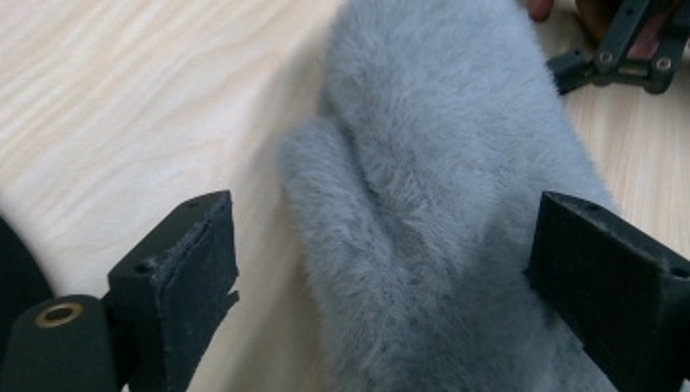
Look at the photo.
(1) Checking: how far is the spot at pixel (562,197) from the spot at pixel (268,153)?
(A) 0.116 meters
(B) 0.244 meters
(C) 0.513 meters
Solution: A
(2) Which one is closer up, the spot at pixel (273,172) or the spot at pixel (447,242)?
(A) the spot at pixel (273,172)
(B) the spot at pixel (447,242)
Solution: B
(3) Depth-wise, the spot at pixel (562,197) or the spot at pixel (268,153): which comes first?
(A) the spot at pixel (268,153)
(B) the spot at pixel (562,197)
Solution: B
